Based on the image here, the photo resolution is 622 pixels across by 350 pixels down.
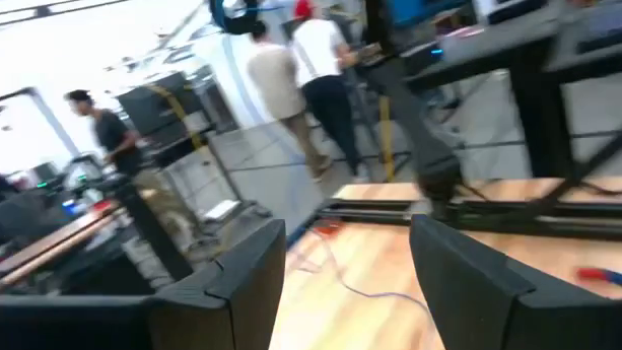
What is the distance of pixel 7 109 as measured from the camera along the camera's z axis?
2722mm

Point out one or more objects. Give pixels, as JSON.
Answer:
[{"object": "cord", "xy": [369, 294]}]

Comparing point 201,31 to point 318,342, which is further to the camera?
point 201,31

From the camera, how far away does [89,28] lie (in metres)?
3.159

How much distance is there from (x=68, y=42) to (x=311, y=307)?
362.3cm

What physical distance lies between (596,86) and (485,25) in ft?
6.981

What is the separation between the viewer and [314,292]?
0.644 m

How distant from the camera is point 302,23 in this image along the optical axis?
2.634 metres

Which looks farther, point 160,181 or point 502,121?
point 160,181

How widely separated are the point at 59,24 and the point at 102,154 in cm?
130.0

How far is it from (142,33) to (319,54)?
213.3 centimetres

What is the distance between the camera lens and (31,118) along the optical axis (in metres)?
2.827

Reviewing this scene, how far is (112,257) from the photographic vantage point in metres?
2.429

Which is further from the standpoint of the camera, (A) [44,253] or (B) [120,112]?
(B) [120,112]

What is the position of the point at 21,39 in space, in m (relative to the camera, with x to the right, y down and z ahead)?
(-2.457, -1.155, 2.819)

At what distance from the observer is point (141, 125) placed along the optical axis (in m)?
2.699

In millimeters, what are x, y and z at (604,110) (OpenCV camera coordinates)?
(1963, -434, 2148)

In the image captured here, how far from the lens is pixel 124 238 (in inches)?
105.71
